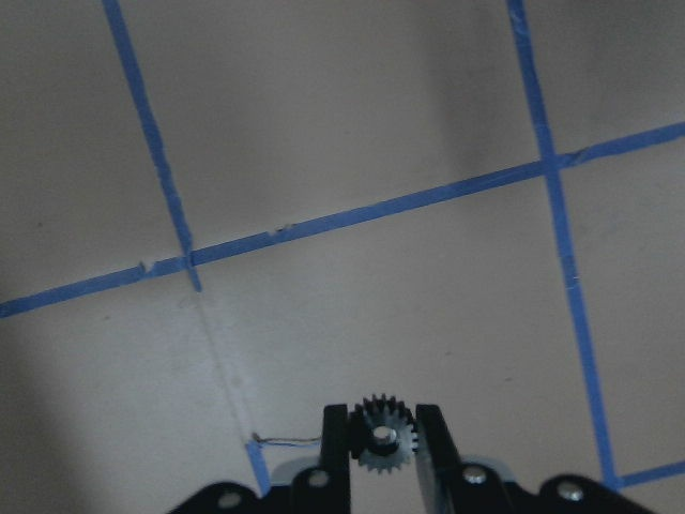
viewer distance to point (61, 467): 36 centimetres
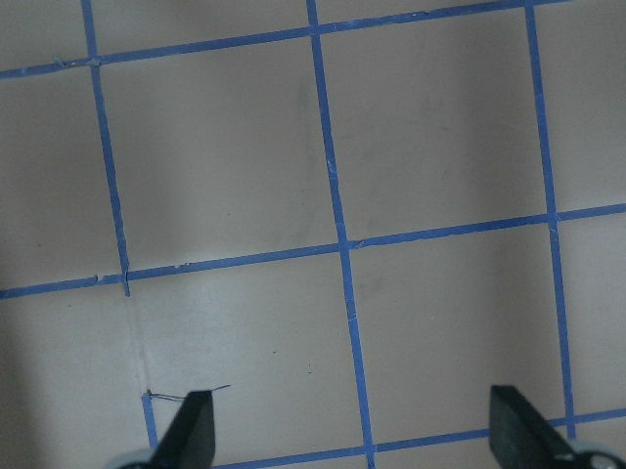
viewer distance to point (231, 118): 50 centimetres
